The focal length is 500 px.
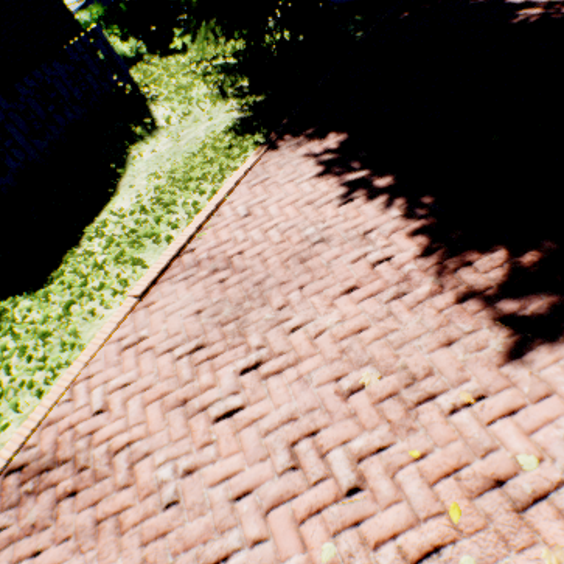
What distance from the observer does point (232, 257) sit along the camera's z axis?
5625 millimetres

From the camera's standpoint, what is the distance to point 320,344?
13.8 feet

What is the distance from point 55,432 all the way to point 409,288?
11.1ft

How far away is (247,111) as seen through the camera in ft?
29.4

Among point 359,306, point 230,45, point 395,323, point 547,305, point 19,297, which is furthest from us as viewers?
point 230,45

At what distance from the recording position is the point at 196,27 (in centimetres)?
893

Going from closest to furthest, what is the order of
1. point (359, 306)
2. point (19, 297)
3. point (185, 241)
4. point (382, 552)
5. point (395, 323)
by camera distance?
1. point (382, 552)
2. point (395, 323)
3. point (359, 306)
4. point (185, 241)
5. point (19, 297)

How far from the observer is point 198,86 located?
32.6 ft

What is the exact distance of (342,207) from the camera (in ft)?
18.1

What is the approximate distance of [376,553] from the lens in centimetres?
300

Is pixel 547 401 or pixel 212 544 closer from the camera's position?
pixel 547 401

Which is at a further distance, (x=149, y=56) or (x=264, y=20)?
(x=149, y=56)

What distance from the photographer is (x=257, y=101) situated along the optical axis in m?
9.26

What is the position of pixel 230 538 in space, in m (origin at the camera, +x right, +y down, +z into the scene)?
(-0.32, 1.61, 3.42)

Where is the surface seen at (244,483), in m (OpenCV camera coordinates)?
(-0.25, 1.36, 3.63)

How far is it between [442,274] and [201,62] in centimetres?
880

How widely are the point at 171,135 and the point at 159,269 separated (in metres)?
4.19

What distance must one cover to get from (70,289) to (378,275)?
4064 mm

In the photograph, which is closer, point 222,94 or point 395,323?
point 395,323

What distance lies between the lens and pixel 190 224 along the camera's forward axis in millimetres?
6386

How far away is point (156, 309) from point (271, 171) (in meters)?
2.53

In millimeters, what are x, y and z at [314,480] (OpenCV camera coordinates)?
(223, 1279, 3431)

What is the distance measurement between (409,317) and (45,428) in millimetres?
3410
